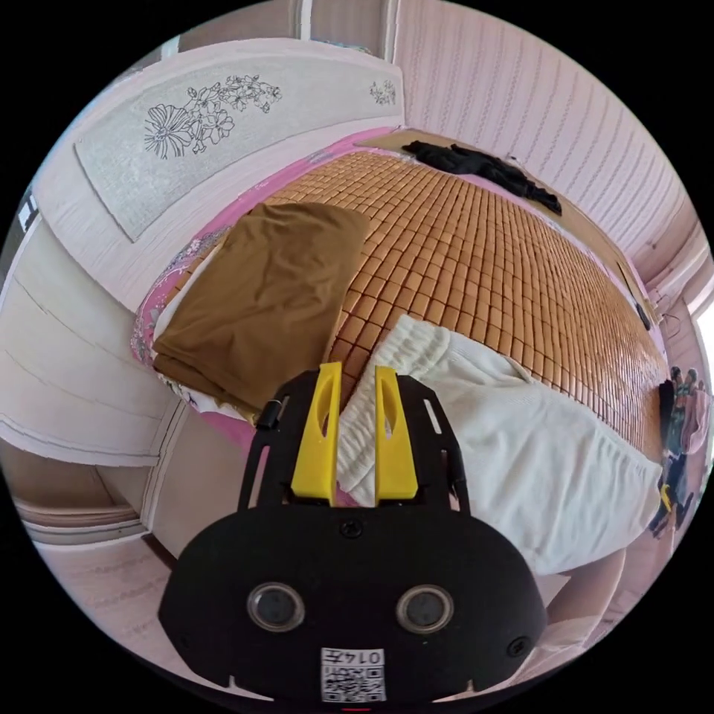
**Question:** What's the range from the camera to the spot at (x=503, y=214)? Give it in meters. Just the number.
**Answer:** 0.470

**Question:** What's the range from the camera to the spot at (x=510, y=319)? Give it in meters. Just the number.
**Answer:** 0.313

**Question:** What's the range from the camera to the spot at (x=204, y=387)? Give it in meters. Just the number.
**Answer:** 0.223

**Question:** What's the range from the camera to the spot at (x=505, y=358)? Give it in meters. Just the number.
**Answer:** 0.256

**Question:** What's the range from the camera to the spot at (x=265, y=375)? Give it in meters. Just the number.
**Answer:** 0.226

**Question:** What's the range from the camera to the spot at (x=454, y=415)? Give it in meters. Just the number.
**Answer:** 0.231

